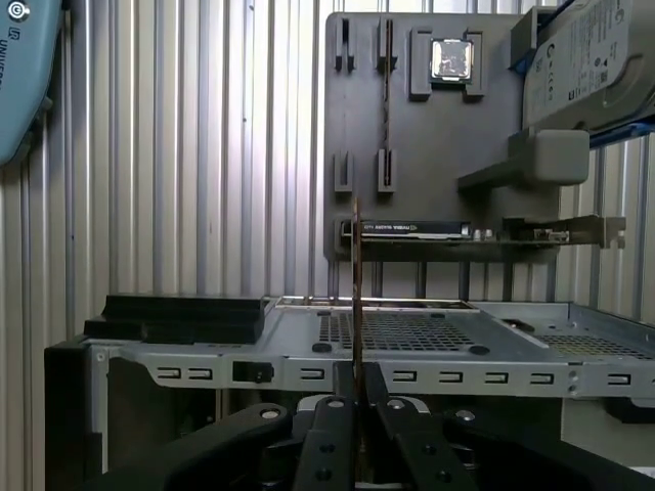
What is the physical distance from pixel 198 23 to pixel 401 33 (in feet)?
0.583

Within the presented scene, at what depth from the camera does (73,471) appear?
198mm

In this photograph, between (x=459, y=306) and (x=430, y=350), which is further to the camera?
(x=459, y=306)

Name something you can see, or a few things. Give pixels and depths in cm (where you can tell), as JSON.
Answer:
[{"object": "green card", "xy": [461, 232], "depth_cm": 28.2}, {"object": "ram", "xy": [355, 297]}]

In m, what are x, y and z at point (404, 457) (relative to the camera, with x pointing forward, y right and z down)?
(0.084, 0.016, 0.044)

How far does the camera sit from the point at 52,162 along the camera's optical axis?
0.356 meters

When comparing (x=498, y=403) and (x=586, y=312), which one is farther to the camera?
(x=586, y=312)

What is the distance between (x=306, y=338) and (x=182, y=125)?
0.769ft

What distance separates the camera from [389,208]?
0.351 meters

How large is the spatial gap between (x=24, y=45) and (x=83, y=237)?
0.516 feet

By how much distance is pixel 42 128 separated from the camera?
354 millimetres

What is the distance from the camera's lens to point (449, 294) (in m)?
0.364

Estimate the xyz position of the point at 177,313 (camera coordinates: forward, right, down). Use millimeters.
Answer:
(221, -82, 35)

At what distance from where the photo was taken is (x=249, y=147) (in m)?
0.356

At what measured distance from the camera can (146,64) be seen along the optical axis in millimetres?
353

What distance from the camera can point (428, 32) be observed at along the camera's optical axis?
0.337 metres

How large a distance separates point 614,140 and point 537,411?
174 mm

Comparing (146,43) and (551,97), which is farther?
(146,43)
